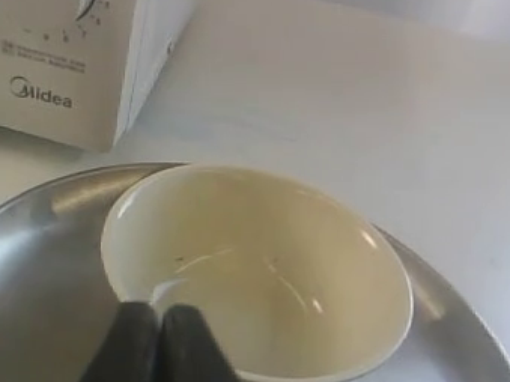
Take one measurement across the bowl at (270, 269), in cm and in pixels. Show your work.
Actual span: about 13.2 cm
Opposite edges: (138, 182), (380, 363)
Apparent span = sqrt((380 - 138)^2 + (363 - 182)^2) = 302 px
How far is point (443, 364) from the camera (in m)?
0.348
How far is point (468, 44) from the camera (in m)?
0.713
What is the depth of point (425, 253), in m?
0.434
